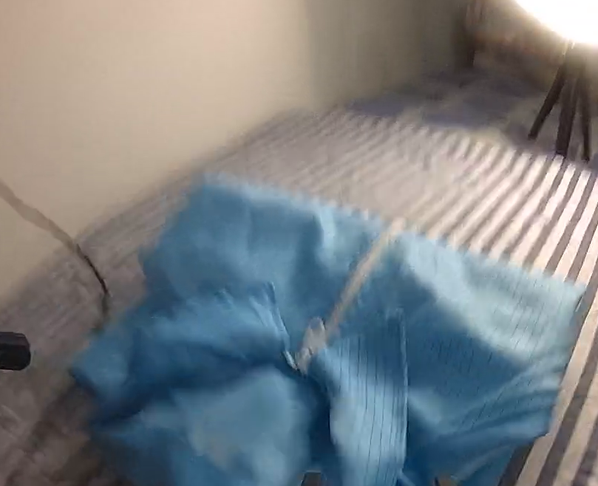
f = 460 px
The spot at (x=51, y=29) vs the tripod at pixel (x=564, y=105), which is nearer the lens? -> Pretty sure it's the spot at (x=51, y=29).
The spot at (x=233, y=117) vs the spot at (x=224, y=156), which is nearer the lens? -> Pretty sure it's the spot at (x=224, y=156).
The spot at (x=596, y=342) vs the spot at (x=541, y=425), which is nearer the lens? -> Pretty sure it's the spot at (x=541, y=425).
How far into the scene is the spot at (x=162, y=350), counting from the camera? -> It's 257 mm away.
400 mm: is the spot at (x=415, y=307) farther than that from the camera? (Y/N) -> N
